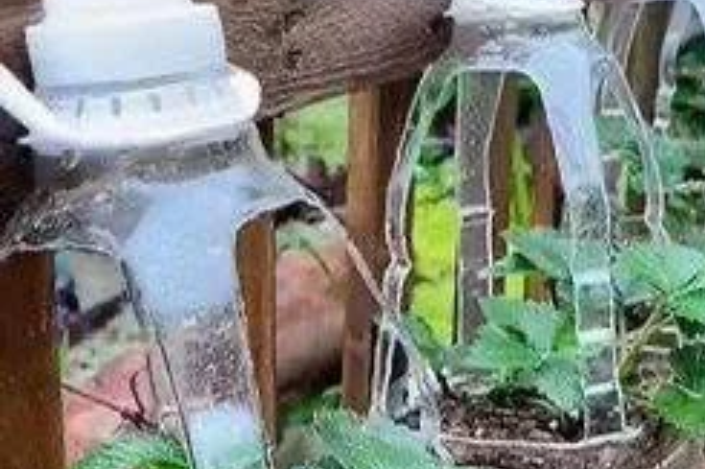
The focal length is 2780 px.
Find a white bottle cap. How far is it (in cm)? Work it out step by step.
Pixel: (125, 30)
Opposite edges: (27, 35), (220, 24)
Span in pixels = √((220 − 27)² + (35 − 24)²) = 193 px
True span ≈ 5.8 cm
Distance from the camera = focal length × true span ÷ span in pixels = 2780 × 5.8 ÷ 193 = 83.5 cm
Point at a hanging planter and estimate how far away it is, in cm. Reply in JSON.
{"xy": [565, 312], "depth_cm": 122.8}
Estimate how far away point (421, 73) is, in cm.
123.0
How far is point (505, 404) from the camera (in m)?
1.195
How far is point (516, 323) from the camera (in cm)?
119.6
